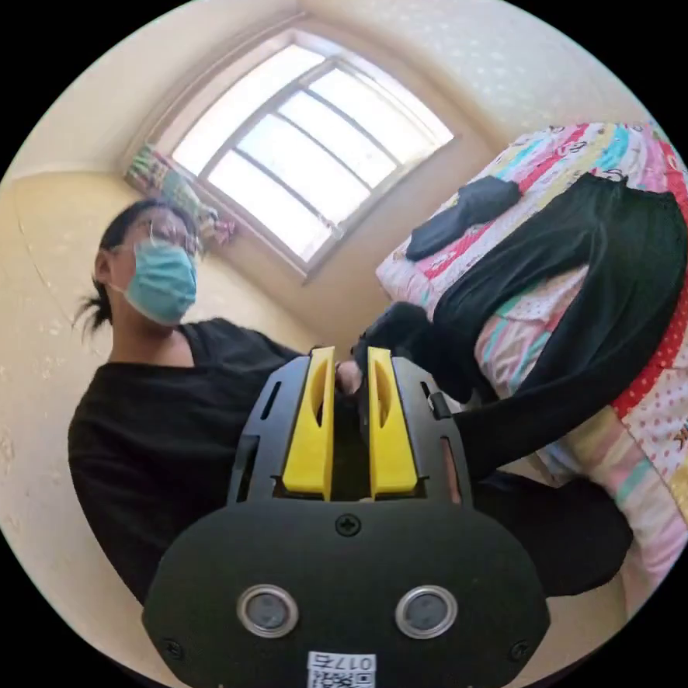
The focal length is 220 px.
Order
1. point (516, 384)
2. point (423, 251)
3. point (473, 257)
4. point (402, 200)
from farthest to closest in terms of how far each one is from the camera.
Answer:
point (402, 200) → point (423, 251) → point (473, 257) → point (516, 384)

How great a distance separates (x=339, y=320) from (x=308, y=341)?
0.383 meters

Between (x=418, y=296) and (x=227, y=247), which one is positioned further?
(x=227, y=247)

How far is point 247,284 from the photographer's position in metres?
1.752

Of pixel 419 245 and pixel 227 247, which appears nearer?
pixel 419 245

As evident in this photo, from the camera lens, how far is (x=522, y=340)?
1.001 ft

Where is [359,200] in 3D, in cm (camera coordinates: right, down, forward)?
(13.9, -130.4, 175.0)

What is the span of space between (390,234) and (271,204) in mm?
1117

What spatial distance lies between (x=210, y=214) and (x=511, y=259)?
202.5cm

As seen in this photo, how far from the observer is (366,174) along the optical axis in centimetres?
165.8

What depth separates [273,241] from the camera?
1.818 metres

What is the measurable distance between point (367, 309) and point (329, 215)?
94.1 centimetres

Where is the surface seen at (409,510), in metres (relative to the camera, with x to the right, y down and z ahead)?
(0.017, 0.042, 0.044)

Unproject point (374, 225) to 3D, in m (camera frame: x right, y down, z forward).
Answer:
(0.254, -1.001, 1.687)

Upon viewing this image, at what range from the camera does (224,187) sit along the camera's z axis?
5.229ft

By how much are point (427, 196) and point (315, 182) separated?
0.989m

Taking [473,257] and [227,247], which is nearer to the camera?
[473,257]

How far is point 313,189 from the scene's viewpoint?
1.705m

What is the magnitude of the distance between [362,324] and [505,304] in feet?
5.548

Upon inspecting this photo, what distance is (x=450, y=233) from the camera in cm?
79.7

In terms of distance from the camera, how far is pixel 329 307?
1983 millimetres

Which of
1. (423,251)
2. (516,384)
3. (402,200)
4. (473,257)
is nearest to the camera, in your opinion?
(516,384)

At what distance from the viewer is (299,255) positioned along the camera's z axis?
189.8cm
